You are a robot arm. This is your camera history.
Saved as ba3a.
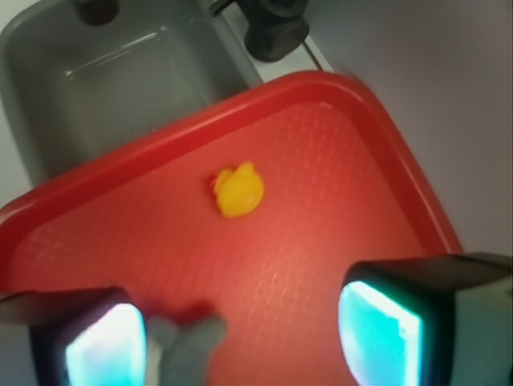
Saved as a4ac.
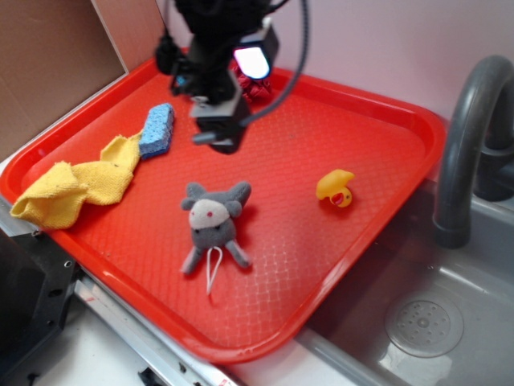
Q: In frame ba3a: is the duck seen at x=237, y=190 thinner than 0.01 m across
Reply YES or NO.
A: NO
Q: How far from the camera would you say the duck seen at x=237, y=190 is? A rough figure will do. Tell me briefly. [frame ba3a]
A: Somewhere near 0.15 m.
